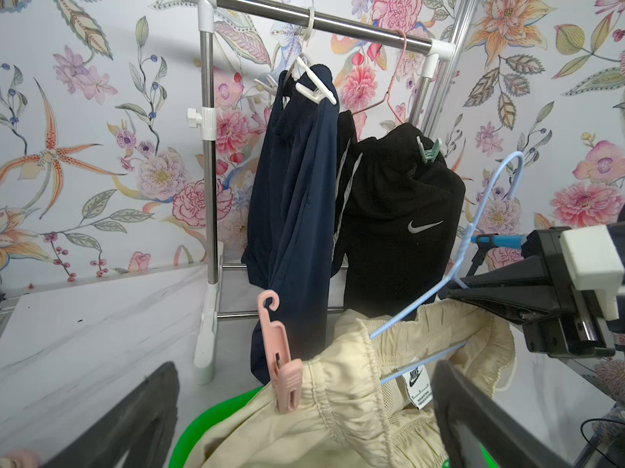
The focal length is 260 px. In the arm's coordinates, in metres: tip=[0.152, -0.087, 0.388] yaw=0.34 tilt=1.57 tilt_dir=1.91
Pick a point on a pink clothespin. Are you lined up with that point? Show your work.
Pink clothespin: at (279, 357)
Going straight down, the gripper lands: below the picture
Offset right in the picture ≈ -0.007 m
Offset up in the picture ≈ 0.063 m
Picture right, in the arm's axes = (cos(yaw), sin(yaw)) = (cos(0.34), sin(0.34)) = (0.943, 0.333)
Picture up, in the arm's axes = (-sin(yaw), cos(yaw)) = (-0.333, 0.943)
Move = offset right × picture right + offset up × picture up = -0.007 × (0.943, 0.333) + 0.063 × (-0.333, 0.943) = (-0.028, 0.057) m
Goal = tip + move = (0.152, -0.087) + (-0.028, 0.057) = (0.124, -0.030) m
Distance to move = √((-0.028)² + 0.057²) = 0.064 m
Lined up (within 0.02 m)? 0.064 ≥ 0.02, so no
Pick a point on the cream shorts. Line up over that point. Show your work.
Cream shorts: at (341, 412)
Going straight down, the gripper lands: below the picture
Offset right in the picture ≈ 0.042 m
Offset up in the picture ≈ 0.049 m
Picture right, in the arm's axes = (cos(yaw), sin(yaw)) = (cos(0.34), sin(0.34)) = (0.943, 0.333)
Picture up, in the arm's axes = (-sin(yaw), cos(yaw)) = (-0.333, 0.943)
Move = offset right × picture right + offset up × picture up = 0.042 × (0.943, 0.333) + 0.049 × (-0.333, 0.943) = (0.023, 0.060) m
Goal = tip + move = (0.152, -0.087) + (0.023, 0.060) = (0.175, -0.027) m
Distance to move = √(0.023² + 0.060²) = 0.064 m
Lined up before the move (within 0.02 m)? 0.064 ≥ 0.02, so no
